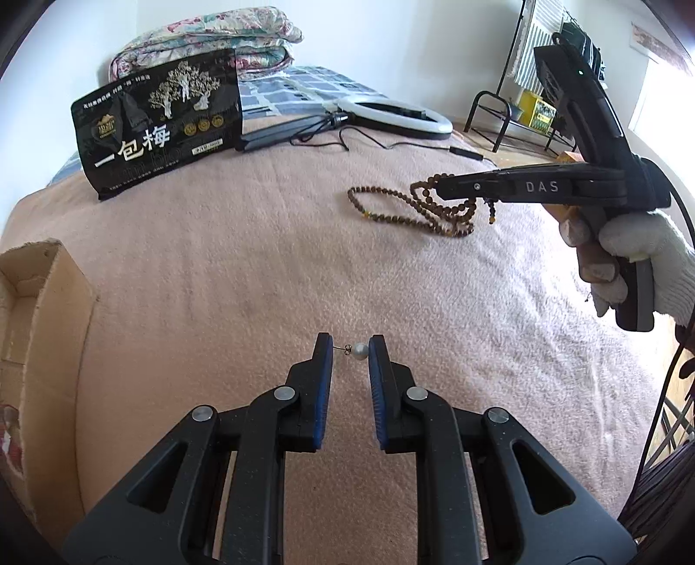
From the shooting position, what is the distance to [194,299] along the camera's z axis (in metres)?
0.173

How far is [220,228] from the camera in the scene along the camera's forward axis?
0.733 feet

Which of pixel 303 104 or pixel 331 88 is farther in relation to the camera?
pixel 331 88

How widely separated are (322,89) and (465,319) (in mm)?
835

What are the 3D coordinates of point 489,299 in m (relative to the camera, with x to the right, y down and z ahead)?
(0.123, 0.022, 0.210)

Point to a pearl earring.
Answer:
[358,350]

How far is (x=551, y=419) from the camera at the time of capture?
14.1 cm

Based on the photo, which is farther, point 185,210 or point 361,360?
point 185,210

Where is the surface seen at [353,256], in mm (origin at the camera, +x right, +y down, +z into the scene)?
(4, -14, 221)

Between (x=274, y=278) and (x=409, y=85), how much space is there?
1.870 m

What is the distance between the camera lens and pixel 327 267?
20.9cm

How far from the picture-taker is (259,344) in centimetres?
16.0

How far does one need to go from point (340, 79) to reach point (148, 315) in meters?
1.102

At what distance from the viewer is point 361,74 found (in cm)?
132.2

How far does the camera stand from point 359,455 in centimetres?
12.5

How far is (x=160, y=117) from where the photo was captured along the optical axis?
0.234 metres

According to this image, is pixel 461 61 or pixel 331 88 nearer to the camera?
pixel 331 88

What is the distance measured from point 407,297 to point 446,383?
2.82 inches
